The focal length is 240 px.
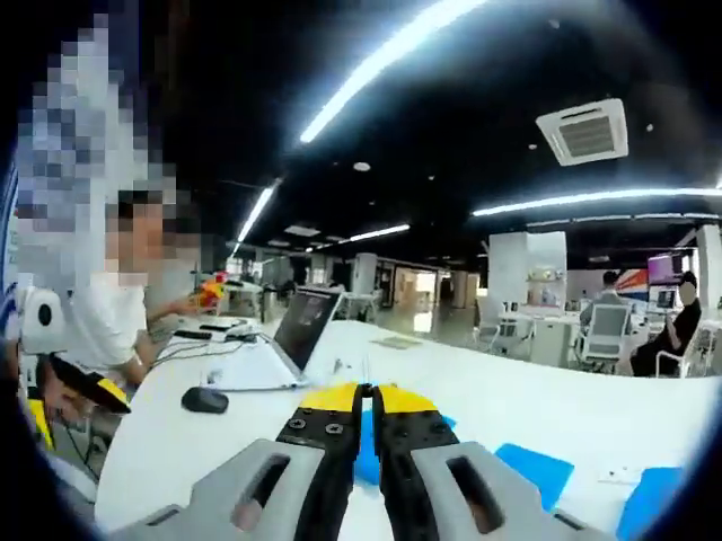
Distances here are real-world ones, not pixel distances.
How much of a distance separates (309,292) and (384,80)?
6.158ft

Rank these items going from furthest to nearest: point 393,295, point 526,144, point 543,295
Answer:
1. point 393,295
2. point 543,295
3. point 526,144

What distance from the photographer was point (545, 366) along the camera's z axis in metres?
0.648

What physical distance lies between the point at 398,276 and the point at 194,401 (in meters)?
4.597

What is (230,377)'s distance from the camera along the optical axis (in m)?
0.463

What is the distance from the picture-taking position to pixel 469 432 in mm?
341

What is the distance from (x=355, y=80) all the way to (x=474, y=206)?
9.857 feet

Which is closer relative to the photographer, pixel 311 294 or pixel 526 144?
pixel 311 294

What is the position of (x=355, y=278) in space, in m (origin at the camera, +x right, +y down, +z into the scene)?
(-0.222, 0.134, 4.824)

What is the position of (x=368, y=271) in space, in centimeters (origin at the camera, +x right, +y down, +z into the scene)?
(2.9, -2.6, 485.1)

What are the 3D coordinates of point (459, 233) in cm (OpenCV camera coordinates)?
(196.2, -81.5, 473.8)

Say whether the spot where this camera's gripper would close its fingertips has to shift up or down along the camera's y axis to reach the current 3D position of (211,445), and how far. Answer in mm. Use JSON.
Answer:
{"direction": "down", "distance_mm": 201}

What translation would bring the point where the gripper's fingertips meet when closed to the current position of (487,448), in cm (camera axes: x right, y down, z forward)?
(19.3, 24.2, 15.4)

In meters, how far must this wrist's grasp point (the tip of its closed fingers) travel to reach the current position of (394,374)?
0.607

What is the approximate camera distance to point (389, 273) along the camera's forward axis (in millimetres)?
4823

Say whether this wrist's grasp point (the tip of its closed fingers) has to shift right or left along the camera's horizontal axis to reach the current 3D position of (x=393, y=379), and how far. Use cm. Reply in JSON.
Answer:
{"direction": "right", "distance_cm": 6.4}

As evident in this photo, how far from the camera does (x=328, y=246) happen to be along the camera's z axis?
4.949m

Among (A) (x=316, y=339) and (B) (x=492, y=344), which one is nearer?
(A) (x=316, y=339)

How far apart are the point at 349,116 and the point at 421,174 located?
1348mm

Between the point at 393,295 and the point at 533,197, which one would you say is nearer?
the point at 533,197

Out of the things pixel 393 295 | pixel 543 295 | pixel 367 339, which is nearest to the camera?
pixel 367 339

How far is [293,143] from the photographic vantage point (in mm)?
2523

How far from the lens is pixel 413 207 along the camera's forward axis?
13.502ft

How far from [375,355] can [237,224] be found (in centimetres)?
516.2

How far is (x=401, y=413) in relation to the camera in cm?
7.8

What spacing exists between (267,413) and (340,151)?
9.687ft

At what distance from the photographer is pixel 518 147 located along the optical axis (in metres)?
1.921
